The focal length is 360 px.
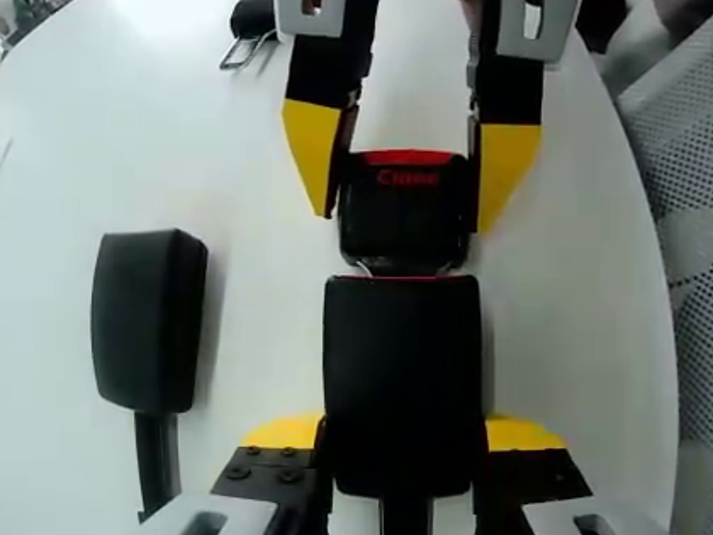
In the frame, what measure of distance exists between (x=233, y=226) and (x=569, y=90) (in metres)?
0.19

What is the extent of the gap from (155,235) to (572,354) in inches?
6.70

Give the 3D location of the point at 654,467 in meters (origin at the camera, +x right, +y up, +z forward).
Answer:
(0.124, -0.093, 0.098)

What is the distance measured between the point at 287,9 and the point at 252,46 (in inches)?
4.55

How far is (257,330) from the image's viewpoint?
13.7 centimetres

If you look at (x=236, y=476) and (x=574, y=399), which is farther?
(x=574, y=399)

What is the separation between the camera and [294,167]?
0.514ft

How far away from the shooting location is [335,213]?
147 mm

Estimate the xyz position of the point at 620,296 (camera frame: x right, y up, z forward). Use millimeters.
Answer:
(111, -15, 122)

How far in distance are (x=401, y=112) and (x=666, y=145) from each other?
15.1 cm

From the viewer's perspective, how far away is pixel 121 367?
0.380 ft

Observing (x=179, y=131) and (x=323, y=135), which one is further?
(x=179, y=131)

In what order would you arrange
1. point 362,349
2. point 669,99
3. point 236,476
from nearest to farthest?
point 236,476 → point 362,349 → point 669,99

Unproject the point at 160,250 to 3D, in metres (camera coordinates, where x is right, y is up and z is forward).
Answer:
(-0.076, 0.005, 0.124)

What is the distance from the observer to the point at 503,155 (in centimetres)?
10.8

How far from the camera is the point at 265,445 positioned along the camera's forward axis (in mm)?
84

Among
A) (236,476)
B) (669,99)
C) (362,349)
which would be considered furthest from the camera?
(669,99)

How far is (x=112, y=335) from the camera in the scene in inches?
4.56

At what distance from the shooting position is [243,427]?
127 millimetres

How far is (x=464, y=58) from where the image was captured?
167 millimetres

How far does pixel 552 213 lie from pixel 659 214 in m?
0.08

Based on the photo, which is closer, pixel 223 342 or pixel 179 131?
pixel 223 342
